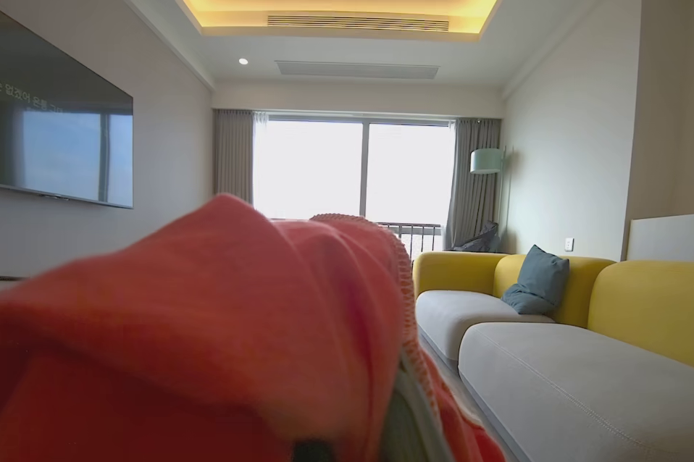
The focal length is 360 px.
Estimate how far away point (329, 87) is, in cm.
359.7
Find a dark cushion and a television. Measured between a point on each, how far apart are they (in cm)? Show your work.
Dark cushion: pixel (533, 295), depth ≈ 174.3 cm
Television: pixel (22, 118), depth ≈ 148.0 cm
Gap across the image ≈ 242.0 cm
Depth gap = 174.3 - 148.0 = 26.3 cm
Total distance = √(gap across the image² + depth gap²) = √(242.0² + 26.3²) = 243.4 cm
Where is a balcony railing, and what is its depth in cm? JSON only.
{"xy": [421, 236], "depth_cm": 365.2}
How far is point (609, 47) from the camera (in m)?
1.987
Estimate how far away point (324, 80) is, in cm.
359.9
